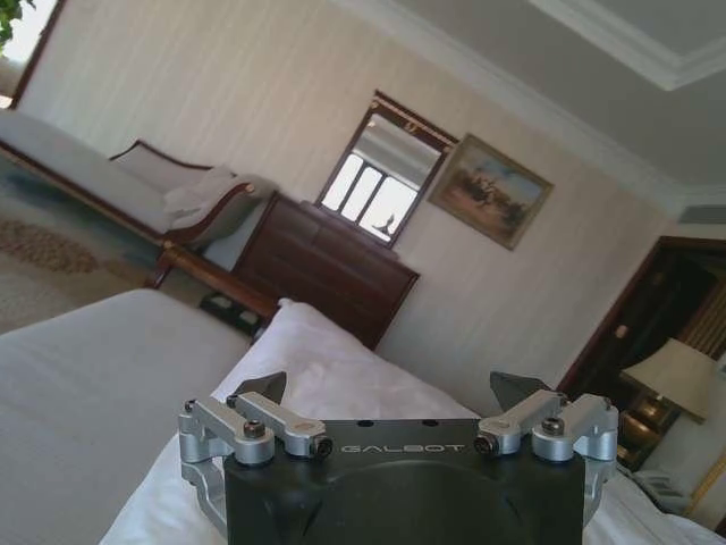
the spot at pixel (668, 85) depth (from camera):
246.1 cm
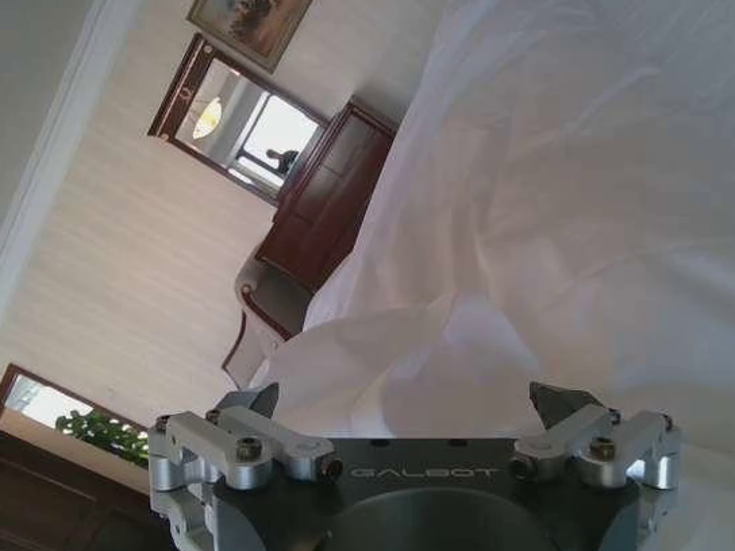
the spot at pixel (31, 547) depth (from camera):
417.5 cm
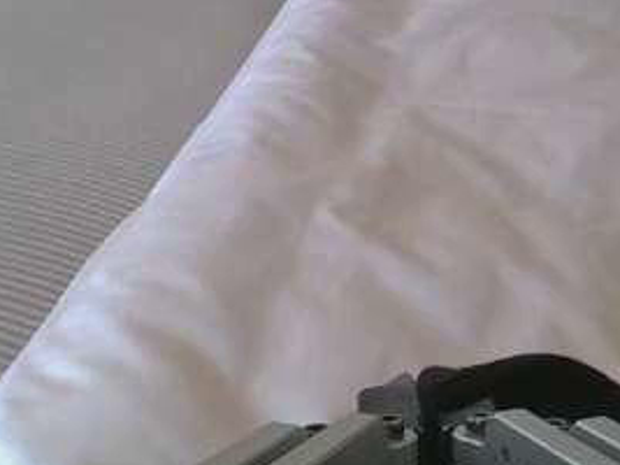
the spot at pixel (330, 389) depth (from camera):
38.7 cm
